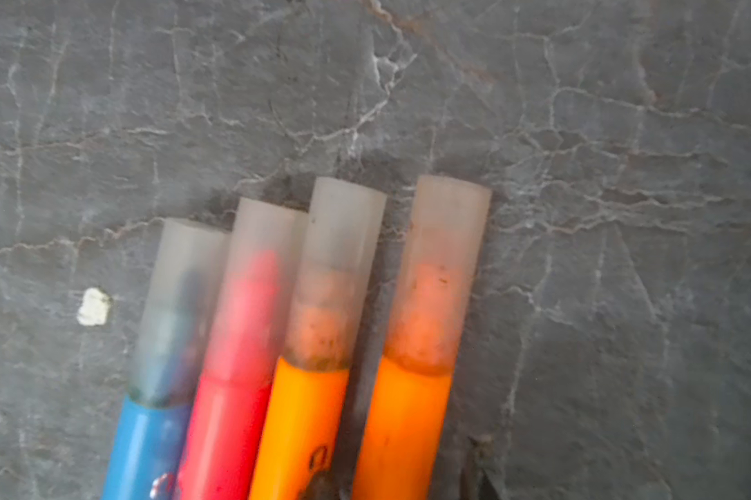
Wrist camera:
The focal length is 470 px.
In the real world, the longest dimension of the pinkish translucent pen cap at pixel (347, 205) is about 4 centimetres.
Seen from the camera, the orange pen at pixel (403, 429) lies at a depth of 9 centimetres.
